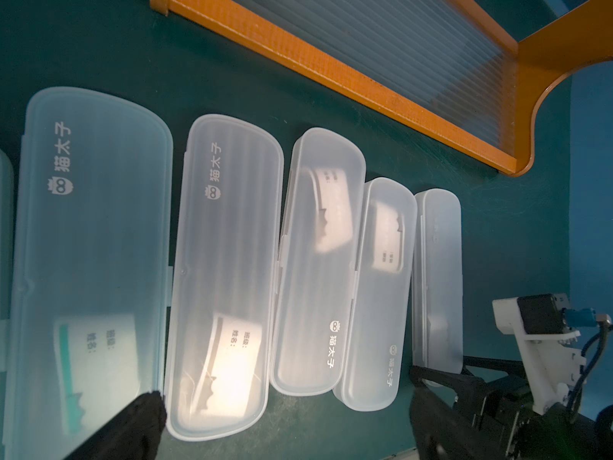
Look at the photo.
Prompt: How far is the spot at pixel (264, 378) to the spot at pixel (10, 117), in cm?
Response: As the crow flies, the spot at pixel (264, 378) to the spot at pixel (10, 117) is 22.0 cm.

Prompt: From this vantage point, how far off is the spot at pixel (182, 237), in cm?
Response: Along the camera's viewing axis, the spot at pixel (182, 237) is 16.7 cm out.

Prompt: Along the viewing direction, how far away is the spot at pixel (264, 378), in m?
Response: The z-distance from the camera to the spot at pixel (264, 378) is 0.192 m.

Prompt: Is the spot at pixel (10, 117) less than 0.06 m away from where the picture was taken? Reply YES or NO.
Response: NO

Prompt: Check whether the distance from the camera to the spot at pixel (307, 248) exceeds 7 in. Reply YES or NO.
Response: YES

